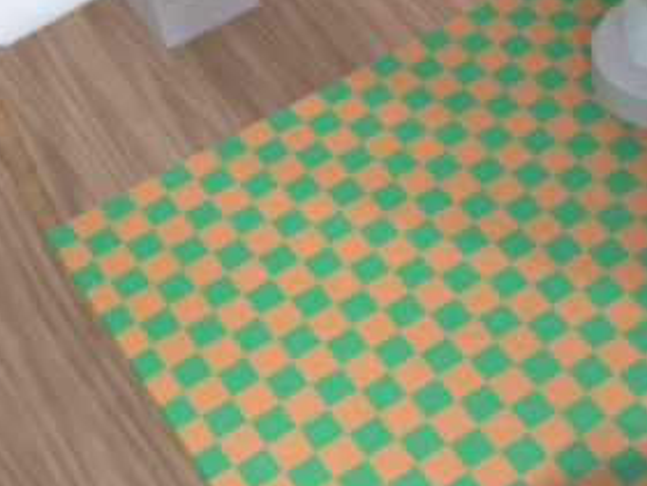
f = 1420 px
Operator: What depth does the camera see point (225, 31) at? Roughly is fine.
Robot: 2.07 metres.
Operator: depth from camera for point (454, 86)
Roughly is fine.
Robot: 0.95 metres.
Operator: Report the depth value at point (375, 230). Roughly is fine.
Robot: 0.89 metres.
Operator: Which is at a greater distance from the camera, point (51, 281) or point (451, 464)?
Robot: Point (51, 281).
